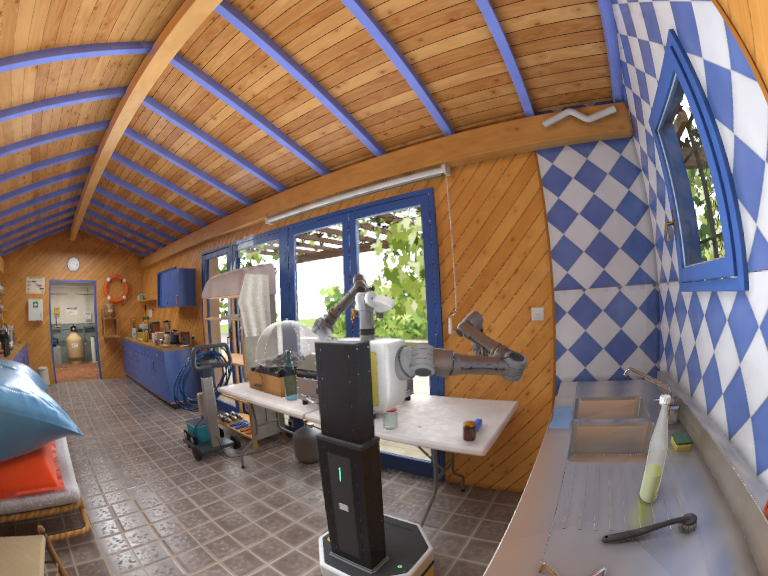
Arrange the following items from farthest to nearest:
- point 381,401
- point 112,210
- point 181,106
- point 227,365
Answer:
point 112,210 > point 227,365 > point 181,106 > point 381,401

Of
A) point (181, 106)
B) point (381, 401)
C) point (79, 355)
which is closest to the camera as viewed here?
point (381, 401)

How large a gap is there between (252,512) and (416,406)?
1390 mm

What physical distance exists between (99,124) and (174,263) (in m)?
3.39

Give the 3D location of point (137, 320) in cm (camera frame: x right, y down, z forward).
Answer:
(-554.5, 73.1, 610.8)

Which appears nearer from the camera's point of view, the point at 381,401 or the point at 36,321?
the point at 381,401

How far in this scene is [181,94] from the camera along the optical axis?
2014 millimetres

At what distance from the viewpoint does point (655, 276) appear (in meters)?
1.55

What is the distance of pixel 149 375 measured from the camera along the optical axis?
4440 millimetres

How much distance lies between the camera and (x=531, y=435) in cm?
196.0

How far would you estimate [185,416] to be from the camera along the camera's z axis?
3735mm

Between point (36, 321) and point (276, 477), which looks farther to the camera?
point (36, 321)

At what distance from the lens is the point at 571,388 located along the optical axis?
5.546 ft

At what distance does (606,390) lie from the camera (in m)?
1.53

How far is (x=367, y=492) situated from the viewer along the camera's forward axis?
1105mm

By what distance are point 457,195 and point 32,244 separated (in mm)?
7778

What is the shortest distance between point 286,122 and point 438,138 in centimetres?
120.3

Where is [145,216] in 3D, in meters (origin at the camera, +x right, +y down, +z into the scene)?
(-3.720, -1.115, 4.232)

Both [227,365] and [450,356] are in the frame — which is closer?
[450,356]

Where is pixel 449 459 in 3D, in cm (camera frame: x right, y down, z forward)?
(49.7, 130.1, 228.5)

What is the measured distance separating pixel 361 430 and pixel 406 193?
186.9 centimetres

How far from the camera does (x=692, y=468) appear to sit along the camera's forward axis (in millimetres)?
596

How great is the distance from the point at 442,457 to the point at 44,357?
7.47 metres
